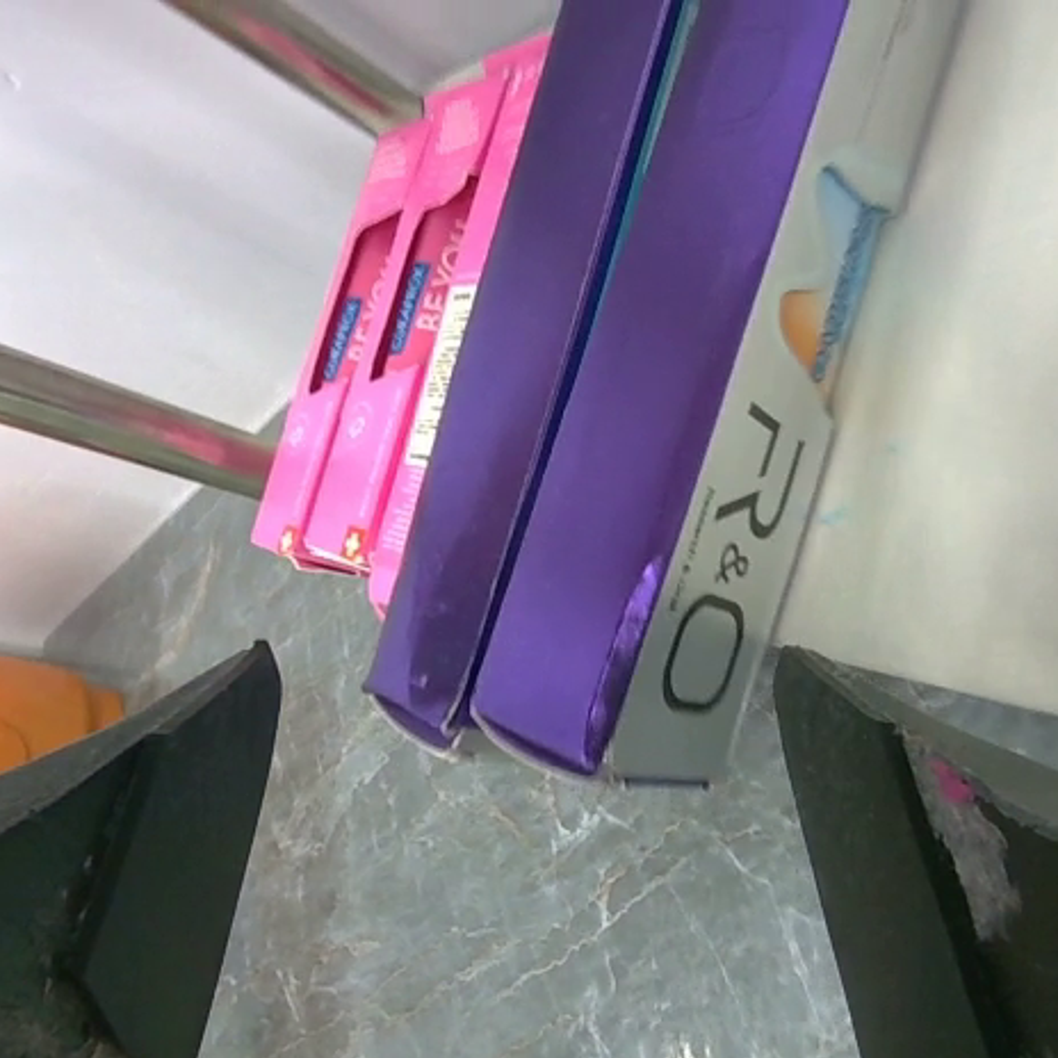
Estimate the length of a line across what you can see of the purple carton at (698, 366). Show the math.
Physical size ≈ 5.1 cm
Opposite edges: (592, 333), (823, 406)
Size in the image = √((823 − 592)² + (406 − 333)²) = 242 px
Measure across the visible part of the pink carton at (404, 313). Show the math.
Physical size ≈ 16.0 cm
Opposite edges: (333, 561), (471, 83)
Size in the image = √((471 − 333)² + (561 − 83)²) = 498 px
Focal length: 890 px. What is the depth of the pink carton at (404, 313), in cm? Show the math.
Distance from the camera = focal length × physical size / size in the image = 890 × 16.0 / 498 = 28.6 cm
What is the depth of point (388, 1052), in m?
0.349
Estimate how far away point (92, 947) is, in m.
0.087
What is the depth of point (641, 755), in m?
0.169
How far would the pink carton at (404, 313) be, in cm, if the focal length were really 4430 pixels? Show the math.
Distance from the camera = focal length × physical size / size in the image = 4430 × 16.0 / 498 = 142.3 cm
